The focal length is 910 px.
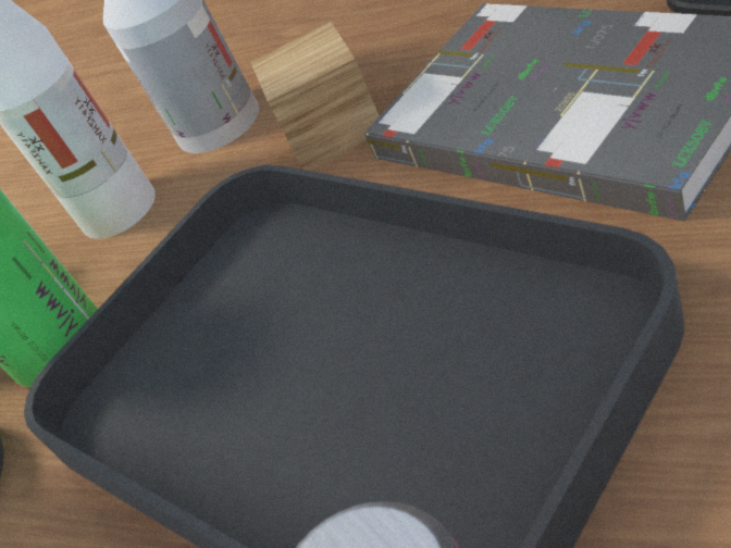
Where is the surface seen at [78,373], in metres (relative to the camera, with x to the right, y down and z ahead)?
(-0.166, 0.058, 0.522)

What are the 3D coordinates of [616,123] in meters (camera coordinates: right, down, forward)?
(0.136, -0.082, 0.497)

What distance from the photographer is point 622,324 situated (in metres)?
0.424

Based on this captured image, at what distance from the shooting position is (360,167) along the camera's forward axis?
1.931ft

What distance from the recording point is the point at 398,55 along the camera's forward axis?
67.0 cm

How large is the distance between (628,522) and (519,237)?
0.163 meters

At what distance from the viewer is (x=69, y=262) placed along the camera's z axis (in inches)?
24.95

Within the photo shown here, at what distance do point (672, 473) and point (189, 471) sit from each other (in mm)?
230

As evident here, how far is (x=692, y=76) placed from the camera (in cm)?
50.1

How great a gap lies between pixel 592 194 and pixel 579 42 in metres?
0.126

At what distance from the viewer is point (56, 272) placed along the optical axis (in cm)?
52.3

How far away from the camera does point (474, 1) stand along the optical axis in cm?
68.5

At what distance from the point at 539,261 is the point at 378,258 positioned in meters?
0.095

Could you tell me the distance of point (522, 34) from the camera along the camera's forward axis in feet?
1.940

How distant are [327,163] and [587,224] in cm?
22.0

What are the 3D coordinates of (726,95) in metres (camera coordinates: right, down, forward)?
(0.190, -0.094, 0.481)

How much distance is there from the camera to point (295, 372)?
0.476 m
